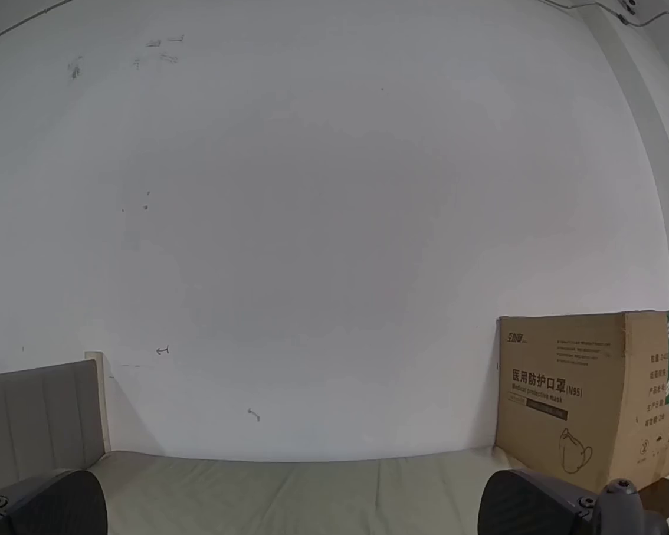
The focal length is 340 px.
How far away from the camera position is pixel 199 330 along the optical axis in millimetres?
1081

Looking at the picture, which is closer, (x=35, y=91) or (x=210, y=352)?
(x=210, y=352)

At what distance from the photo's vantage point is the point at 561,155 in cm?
136.2

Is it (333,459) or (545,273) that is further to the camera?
(545,273)

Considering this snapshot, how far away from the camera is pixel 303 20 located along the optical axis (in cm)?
136.7

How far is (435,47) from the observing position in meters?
1.401

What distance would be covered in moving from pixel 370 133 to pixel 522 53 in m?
1.156

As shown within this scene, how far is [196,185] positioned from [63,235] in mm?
626

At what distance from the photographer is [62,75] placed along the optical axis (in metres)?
1.204

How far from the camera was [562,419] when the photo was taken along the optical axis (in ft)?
2.518

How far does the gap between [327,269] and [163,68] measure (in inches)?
47.46

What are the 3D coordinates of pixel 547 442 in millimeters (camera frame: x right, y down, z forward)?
(678, 506, 806)

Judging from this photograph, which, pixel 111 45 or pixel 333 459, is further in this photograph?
pixel 111 45

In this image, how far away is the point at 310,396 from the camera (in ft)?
3.553

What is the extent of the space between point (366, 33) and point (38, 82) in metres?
1.779

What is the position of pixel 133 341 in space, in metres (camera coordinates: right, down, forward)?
(-0.731, 0.259, 1.045)

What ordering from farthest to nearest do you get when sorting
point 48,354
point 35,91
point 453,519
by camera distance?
point 35,91, point 48,354, point 453,519

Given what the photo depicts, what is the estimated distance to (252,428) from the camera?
104.1 centimetres

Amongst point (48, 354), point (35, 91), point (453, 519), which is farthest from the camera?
point (35, 91)

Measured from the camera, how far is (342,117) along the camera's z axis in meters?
1.275

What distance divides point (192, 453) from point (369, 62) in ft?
5.791

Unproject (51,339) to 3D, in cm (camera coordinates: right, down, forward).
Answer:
(-113.7, 26.2, 99.8)

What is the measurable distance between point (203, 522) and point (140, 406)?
597 millimetres
